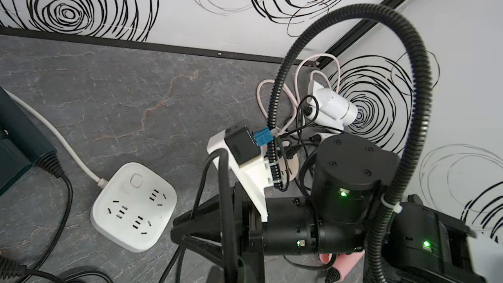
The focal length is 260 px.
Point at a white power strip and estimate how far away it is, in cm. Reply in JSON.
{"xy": [136, 201], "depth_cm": 36.9}
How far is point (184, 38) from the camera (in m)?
0.609
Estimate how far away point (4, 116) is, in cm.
32.9
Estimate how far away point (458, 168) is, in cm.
66.3
